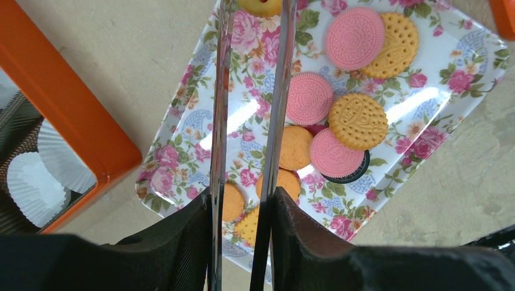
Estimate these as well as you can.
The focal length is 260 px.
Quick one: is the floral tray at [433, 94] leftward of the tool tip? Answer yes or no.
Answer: No
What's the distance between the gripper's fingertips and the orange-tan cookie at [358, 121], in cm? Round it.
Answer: The straight-line distance between the gripper tips and the orange-tan cookie at [358, 121] is 11 cm.
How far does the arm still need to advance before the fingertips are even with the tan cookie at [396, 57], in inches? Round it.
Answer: The forward offset of the tan cookie at [396, 57] from the gripper's fingertips along the tool axis is 4 in.
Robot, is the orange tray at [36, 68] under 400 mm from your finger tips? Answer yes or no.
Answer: Yes
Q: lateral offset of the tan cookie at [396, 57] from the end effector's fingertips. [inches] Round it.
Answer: The off-center distance of the tan cookie at [396, 57] from the gripper centerline is 4 in right.
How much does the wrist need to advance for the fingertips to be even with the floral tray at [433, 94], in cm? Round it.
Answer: Counting only the direction the gripper points, the floral tray at [433, 94] is ahead of the jaw tips by 9 cm.
